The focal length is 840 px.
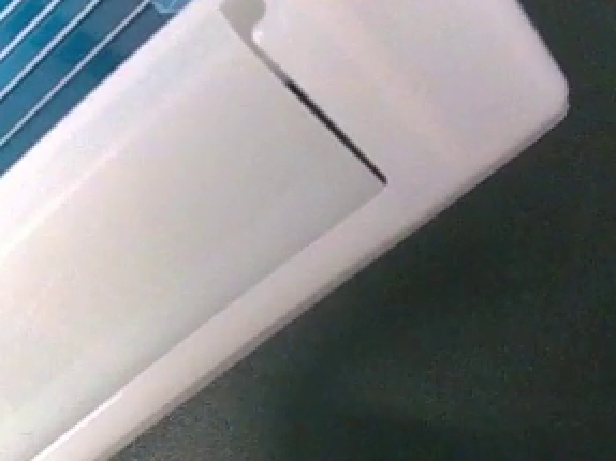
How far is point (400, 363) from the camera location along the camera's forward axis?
0.10m

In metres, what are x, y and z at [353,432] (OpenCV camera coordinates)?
(0.006, 0.026, 0.105)

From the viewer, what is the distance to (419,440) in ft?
0.34

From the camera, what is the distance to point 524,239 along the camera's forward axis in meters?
0.10

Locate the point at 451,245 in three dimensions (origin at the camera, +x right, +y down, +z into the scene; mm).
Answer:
(17, 2, 100)

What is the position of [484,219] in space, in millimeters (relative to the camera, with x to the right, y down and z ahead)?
(21, -1, 99)

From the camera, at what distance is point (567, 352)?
97 mm

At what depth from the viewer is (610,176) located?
95 mm

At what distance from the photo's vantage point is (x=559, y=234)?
3.80 inches

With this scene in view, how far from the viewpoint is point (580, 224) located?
0.315ft

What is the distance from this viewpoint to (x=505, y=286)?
99mm

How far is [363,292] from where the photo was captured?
0.340ft

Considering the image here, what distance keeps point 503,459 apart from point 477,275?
0.074 ft
